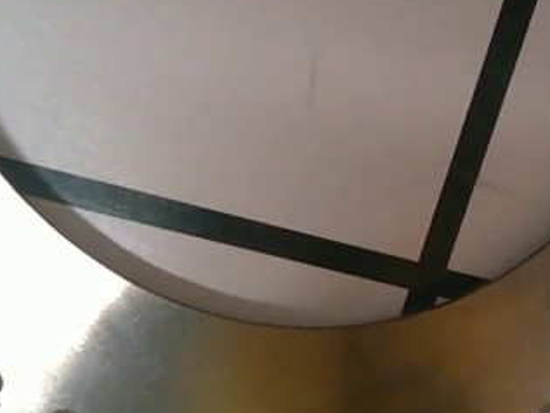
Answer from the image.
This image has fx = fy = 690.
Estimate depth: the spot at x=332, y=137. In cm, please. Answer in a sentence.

From where the picture was taken, the spot at x=332, y=137 is about 8.5 cm away.

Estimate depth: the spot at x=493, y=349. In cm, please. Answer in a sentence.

From where the picture was taken, the spot at x=493, y=349 is about 8.9 cm away.

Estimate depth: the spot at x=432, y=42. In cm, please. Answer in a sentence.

From where the picture was taken, the spot at x=432, y=42 is about 8.1 cm away.

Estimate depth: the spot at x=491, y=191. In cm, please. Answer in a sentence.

From where the picture was taken, the spot at x=491, y=191 is about 8.5 cm away.

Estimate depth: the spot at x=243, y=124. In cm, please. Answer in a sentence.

From where the picture was taken, the spot at x=243, y=124 is about 8.5 cm away.

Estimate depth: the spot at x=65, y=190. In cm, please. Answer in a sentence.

From where the picture was taken, the spot at x=65, y=190 is about 8.8 cm away.

